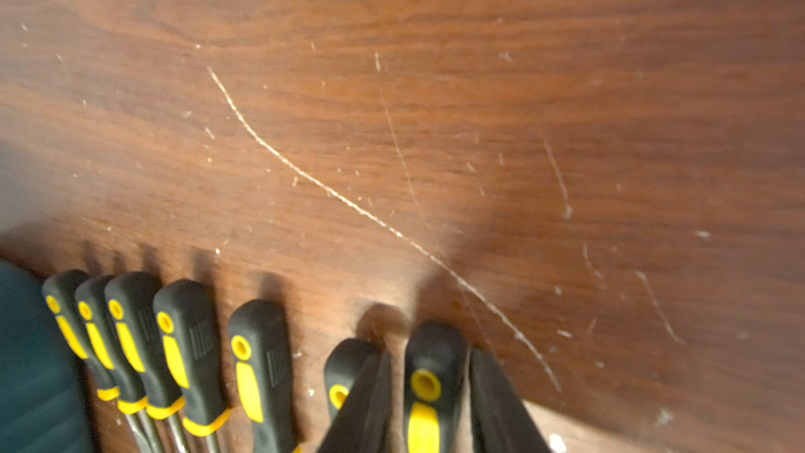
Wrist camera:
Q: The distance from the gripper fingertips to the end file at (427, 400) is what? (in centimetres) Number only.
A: 0.6
